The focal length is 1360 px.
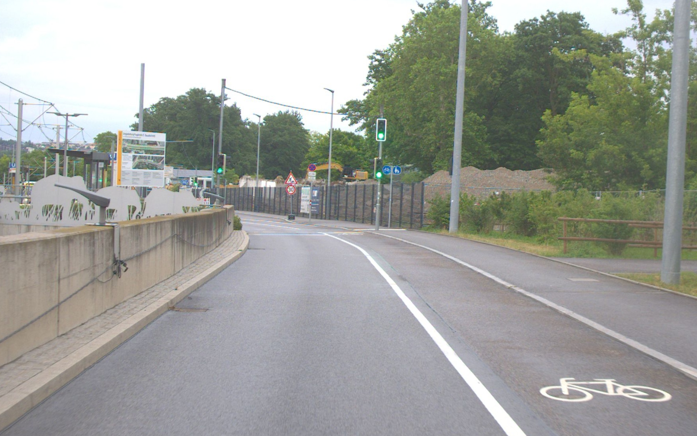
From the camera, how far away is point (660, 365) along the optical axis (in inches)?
491

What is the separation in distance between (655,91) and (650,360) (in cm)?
4756

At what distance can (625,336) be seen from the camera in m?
14.7

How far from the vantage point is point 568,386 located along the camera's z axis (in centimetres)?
1099

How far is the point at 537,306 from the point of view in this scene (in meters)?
18.5

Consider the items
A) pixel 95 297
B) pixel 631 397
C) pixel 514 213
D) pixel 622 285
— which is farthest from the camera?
pixel 514 213

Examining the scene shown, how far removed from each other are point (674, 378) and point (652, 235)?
91.5ft

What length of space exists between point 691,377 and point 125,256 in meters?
7.51

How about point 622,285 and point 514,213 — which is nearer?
point 622,285

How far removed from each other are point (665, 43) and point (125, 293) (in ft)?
153

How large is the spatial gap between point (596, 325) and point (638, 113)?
145 ft

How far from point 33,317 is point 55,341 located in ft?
2.95

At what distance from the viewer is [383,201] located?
71531mm

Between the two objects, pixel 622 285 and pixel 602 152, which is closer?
pixel 622 285

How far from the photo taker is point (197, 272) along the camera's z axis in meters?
23.4

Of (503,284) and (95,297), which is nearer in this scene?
(95,297)

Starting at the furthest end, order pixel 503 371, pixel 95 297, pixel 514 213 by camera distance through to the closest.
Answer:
1. pixel 514 213
2. pixel 95 297
3. pixel 503 371

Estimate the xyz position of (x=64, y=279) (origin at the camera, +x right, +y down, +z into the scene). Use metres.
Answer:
(-2.65, 0.56, 12.66)

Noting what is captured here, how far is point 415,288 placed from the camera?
21770 millimetres

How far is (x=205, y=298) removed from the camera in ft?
63.2

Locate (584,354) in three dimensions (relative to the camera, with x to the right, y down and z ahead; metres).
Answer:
(2.30, 1.32, 13.25)

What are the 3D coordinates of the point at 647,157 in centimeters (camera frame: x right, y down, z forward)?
(1281, -258, 5826)

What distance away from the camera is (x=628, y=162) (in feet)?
198
